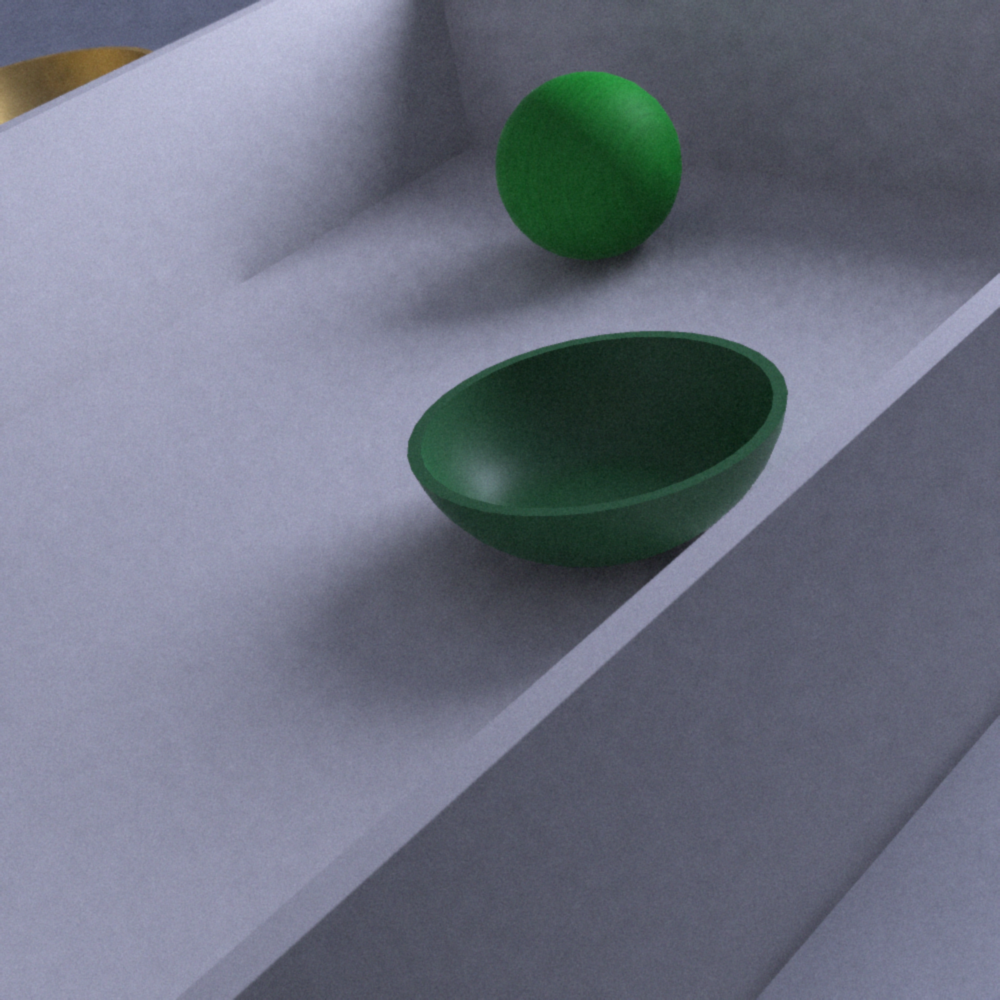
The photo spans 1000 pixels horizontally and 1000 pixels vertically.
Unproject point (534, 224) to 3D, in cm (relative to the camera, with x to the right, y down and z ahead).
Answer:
(0.9, -7.4, 55.4)

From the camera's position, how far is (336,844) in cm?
36.5

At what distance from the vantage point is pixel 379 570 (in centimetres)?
44.6

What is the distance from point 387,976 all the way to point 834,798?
0.103 m

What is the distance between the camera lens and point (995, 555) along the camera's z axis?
353 mm

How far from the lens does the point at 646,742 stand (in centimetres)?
27.9

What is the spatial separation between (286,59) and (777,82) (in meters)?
0.143

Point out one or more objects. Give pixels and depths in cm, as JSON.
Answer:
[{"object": "ball", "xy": [588, 165], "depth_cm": 54.0}]

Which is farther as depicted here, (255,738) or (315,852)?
(255,738)

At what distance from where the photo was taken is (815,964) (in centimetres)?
32.0

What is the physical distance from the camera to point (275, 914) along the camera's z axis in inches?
9.31

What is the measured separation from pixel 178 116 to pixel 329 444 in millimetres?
129

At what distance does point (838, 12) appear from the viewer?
56.3 centimetres

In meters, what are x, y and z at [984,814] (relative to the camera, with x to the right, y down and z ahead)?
(0.080, 0.052, 0.343)

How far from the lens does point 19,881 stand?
373mm

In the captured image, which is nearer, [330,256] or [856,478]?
[856,478]

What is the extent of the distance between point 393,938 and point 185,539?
0.242 meters

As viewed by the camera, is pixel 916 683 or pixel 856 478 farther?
pixel 916 683
